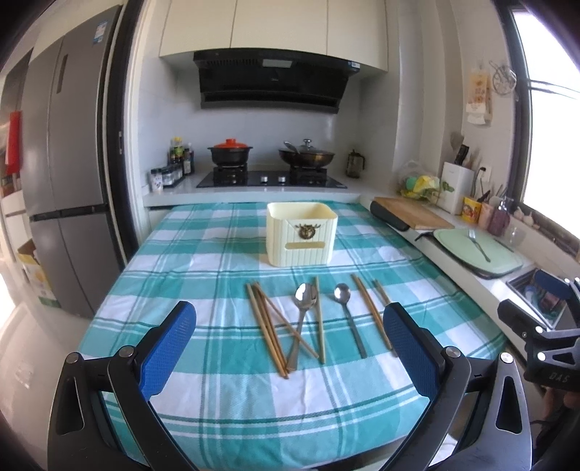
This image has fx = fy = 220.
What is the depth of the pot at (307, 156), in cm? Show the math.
Physical span ≈ 29.9 cm
Opposite edges: (278, 151), (334, 155)
Apparent span = sqrt((334 - 278)^2 + (155 - 151)^2) = 56 px
Distance from the camera = focal length * physical span / apparent span = 220 * 29.9 / 56 = 117.5 cm
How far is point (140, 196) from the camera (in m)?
0.828
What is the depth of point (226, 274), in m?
0.498
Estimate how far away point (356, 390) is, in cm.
25.5
